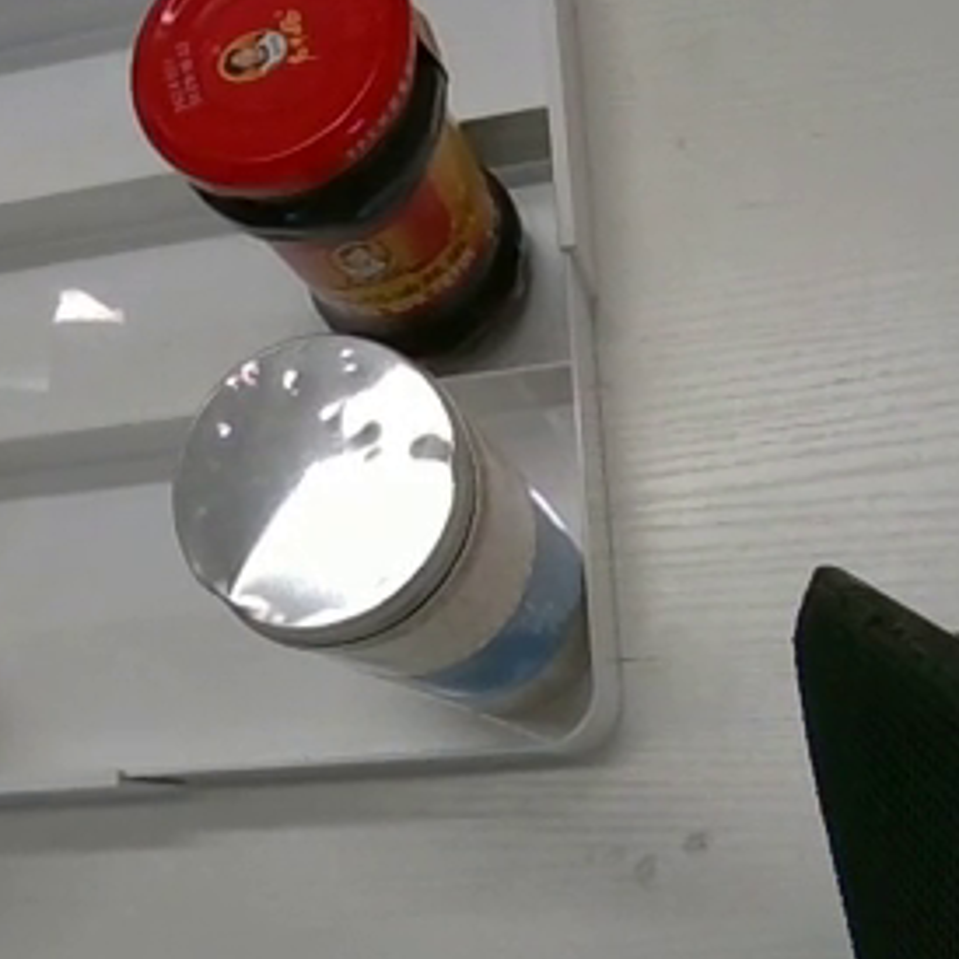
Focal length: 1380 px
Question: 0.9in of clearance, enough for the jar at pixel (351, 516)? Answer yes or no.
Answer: No

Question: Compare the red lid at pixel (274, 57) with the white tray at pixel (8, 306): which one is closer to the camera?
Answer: red lid

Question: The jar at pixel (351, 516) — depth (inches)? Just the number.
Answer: 9.8

